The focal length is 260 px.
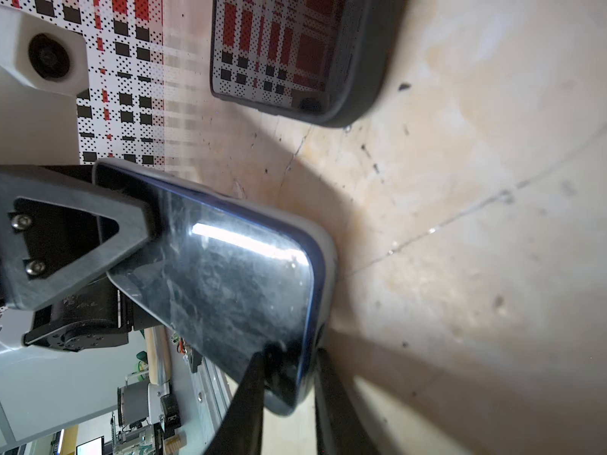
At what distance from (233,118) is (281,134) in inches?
2.69

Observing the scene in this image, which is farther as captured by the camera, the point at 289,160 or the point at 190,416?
the point at 190,416

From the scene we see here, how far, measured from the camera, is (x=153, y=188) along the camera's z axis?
0.113m

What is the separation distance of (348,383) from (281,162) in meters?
0.087

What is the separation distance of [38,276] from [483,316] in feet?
0.604

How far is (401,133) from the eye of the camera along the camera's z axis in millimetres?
66

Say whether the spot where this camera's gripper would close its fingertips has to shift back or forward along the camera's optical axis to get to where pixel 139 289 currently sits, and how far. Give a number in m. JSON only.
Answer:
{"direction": "forward", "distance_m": 0.042}

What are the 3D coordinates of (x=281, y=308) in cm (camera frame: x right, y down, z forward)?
(-0.8, 2.6, 8.7)

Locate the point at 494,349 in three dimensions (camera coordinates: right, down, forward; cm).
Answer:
(3.8, 2.3, 5.4)

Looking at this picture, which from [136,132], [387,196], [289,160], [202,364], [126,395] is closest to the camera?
[387,196]

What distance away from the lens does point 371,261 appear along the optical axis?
3.08 inches

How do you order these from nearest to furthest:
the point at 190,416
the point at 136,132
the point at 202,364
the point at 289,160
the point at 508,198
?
the point at 508,198 < the point at 289,160 < the point at 202,364 < the point at 190,416 < the point at 136,132

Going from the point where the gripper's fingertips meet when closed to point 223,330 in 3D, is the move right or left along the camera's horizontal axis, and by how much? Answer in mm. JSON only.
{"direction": "left", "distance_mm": 26}

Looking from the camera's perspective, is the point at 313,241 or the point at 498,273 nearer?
the point at 498,273

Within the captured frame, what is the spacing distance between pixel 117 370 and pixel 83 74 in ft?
2.905

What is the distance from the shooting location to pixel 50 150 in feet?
0.463

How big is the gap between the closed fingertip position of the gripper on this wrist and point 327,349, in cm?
1.8

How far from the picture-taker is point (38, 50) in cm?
12.1

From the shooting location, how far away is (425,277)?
2.55 inches

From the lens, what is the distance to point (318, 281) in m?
0.079

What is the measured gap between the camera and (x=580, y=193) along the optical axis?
4.3 centimetres

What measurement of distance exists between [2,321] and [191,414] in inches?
10.23

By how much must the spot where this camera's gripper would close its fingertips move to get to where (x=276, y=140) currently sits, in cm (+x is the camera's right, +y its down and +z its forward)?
(-0.5, -8.7, 2.5)

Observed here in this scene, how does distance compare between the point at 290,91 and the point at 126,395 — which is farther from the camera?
the point at 126,395

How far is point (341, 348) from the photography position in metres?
0.092

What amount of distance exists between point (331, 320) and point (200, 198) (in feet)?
0.221

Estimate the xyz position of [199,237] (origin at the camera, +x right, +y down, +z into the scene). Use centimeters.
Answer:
(-4.4, 0.4, 10.4)
